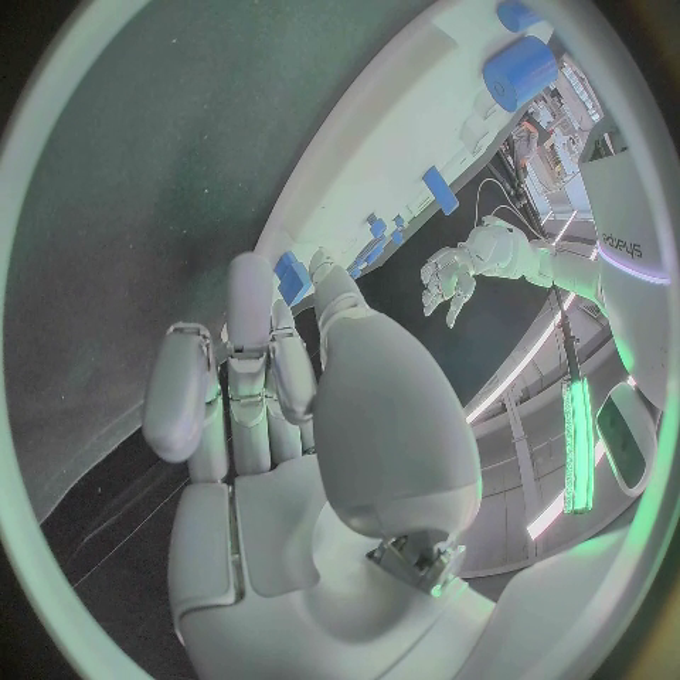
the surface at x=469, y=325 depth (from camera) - 1195 mm
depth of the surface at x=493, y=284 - 1079 mm
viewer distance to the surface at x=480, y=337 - 1191 mm
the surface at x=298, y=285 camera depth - 121 mm
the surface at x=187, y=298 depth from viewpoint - 84 mm
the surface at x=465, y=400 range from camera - 1317 mm
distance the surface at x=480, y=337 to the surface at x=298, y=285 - 1564 mm
